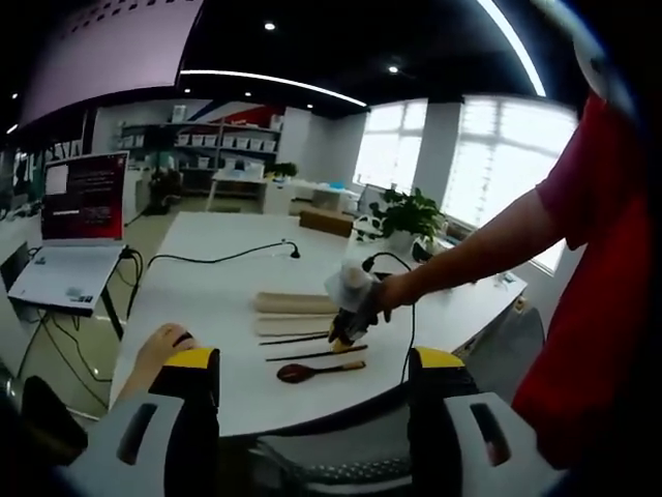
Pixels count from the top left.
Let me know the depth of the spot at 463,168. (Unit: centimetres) 232.1 centimetres
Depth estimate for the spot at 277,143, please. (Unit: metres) 5.191 metres
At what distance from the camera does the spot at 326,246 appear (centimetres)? 102.1 centimetres
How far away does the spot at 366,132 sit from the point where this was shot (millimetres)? 4331 millimetres
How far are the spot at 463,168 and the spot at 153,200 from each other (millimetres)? 5310 millimetres
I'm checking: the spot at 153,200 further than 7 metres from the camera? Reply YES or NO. NO
